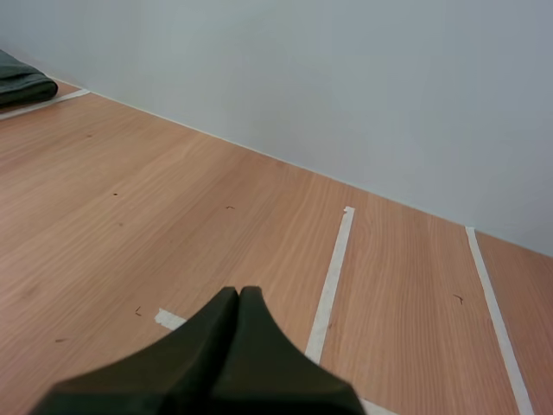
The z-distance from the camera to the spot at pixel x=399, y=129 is 16.4 inches.
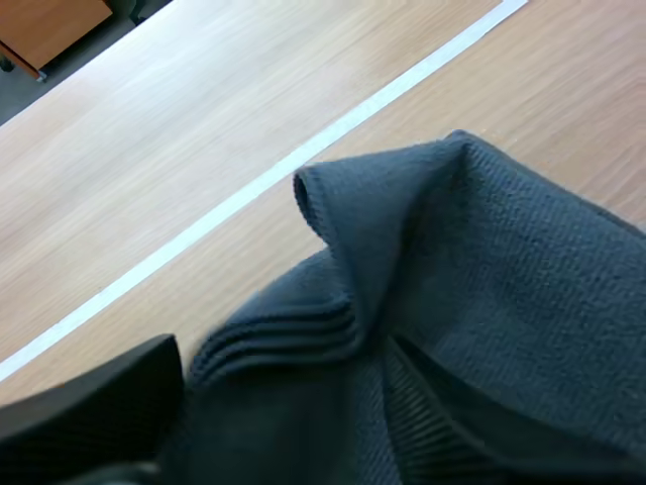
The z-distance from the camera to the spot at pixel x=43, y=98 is 13.3 inches.
